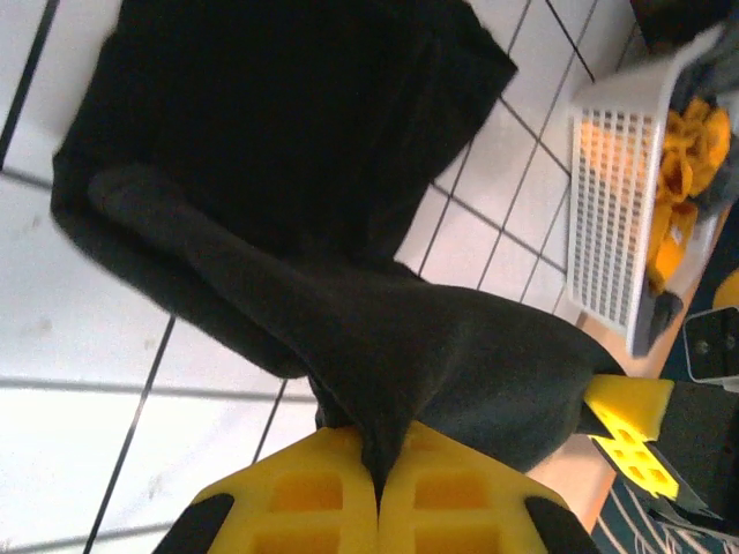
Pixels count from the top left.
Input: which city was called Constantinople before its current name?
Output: Istanbul
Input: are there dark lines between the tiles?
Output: Yes, dark lines run between the white tiles.
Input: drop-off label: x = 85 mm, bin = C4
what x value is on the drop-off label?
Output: The x value is 85 mm.
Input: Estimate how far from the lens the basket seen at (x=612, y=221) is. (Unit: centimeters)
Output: about 49.6cm
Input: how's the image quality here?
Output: It's somewhat soft and grainy, with the dark fabric losing most of its detail.
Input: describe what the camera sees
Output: Yellow gripper fingers are pinching a piece of black fabric over a white tiled surface, with another yellow-tipped gripper and a white basket of cloth items off to the right.
